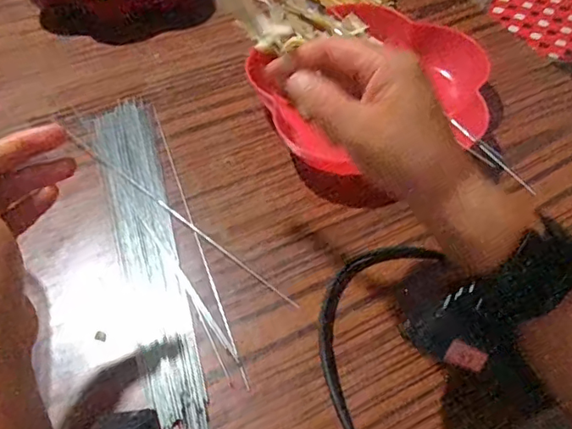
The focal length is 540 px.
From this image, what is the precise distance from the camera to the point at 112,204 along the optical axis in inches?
16.53

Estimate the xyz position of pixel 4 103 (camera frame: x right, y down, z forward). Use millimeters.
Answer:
(-252, -100, 502)

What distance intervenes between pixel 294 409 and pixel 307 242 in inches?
4.48

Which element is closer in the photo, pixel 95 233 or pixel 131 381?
pixel 131 381

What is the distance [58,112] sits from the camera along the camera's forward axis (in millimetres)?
492

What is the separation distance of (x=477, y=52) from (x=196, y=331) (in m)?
0.344

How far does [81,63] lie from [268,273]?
0.313m

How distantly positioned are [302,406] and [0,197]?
0.657 ft

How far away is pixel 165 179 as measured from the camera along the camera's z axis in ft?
1.430

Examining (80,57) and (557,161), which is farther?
(80,57)

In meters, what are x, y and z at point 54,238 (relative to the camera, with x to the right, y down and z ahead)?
(-0.167, 0.017, 0.400)

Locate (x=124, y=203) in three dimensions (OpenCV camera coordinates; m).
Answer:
(-0.123, -0.009, 0.419)

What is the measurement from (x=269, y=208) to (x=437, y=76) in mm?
220

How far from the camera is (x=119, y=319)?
355 millimetres

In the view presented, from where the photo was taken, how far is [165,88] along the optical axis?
509mm

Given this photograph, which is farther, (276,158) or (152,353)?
(276,158)

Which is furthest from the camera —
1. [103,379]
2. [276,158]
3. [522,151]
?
[522,151]

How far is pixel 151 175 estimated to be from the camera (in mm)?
437

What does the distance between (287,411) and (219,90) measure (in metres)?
0.301

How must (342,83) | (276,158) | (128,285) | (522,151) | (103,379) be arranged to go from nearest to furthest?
(342,83), (103,379), (128,285), (276,158), (522,151)

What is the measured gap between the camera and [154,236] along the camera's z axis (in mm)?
399

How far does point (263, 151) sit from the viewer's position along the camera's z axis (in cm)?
45.4

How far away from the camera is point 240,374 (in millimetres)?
337
